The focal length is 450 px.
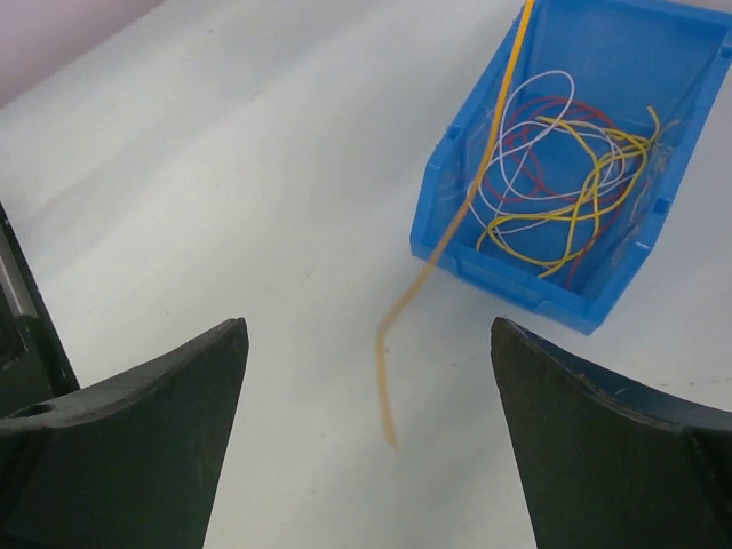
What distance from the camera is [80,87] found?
570 millimetres

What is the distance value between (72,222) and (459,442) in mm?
463

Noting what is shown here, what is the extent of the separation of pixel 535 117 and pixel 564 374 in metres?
0.40

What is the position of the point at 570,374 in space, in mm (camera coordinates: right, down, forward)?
(42, 20, 94)

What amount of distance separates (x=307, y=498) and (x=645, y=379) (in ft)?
0.91

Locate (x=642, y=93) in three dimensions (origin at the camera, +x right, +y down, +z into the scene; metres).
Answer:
(0.239, -0.162, 0.390)

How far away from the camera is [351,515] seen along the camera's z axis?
0.34m

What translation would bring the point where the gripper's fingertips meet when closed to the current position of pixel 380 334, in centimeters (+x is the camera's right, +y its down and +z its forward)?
(0.9, 3.2, 23.7)

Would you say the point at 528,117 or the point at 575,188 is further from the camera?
the point at 528,117

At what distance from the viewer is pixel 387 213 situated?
0.43 m

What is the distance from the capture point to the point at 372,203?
436mm

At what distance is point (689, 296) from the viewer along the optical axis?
35.6cm

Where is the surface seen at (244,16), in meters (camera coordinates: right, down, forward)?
(-0.163, -0.335, 0.568)

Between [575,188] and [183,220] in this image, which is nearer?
[575,188]

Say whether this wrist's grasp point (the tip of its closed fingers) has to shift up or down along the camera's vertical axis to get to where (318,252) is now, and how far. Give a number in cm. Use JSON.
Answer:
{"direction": "up", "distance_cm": 4.1}

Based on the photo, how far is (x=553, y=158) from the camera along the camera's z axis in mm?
414

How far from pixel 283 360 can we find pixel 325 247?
0.11 m

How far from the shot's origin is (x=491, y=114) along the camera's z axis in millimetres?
363

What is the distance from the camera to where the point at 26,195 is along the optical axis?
516 millimetres

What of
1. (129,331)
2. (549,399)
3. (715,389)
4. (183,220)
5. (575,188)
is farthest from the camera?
(183,220)

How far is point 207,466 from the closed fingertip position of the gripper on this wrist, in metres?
0.06

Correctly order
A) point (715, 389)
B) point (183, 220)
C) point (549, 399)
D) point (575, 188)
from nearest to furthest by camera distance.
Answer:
point (549, 399) → point (715, 389) → point (575, 188) → point (183, 220)

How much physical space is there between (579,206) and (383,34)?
1.004 ft

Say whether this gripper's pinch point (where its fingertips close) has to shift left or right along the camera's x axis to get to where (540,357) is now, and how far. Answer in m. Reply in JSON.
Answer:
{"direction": "right", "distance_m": 0.041}

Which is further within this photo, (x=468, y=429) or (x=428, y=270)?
(x=428, y=270)

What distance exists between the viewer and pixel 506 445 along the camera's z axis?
33.8 cm

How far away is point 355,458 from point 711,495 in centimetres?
32.2
